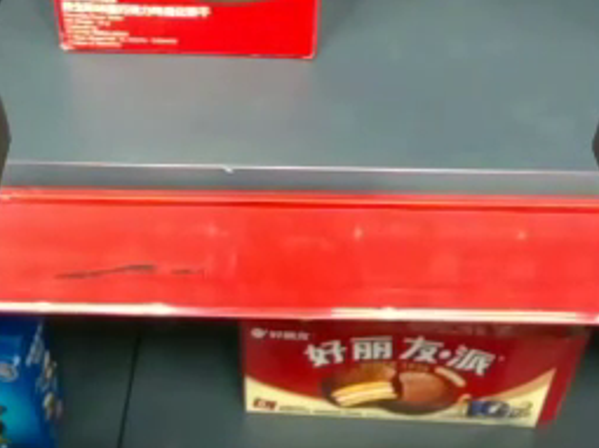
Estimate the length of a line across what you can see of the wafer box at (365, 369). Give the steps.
Real size ≈ 25.4 cm
Edge pixels: (243, 365), (572, 377)
Apparent size = √((572 - 243)² + (377 - 365)²) = 329 px
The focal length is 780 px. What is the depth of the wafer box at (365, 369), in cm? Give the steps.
Depth = focal length × real size / apparent size = 780 × 25.4 / 329 = 60.2 cm
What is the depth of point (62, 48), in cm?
28.8
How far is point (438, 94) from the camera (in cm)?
27.5
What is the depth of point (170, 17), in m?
0.275
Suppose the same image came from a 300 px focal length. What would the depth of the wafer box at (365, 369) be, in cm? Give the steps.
Depth = focal length × real size / apparent size = 300 × 25.4 / 329 = 23.2 cm
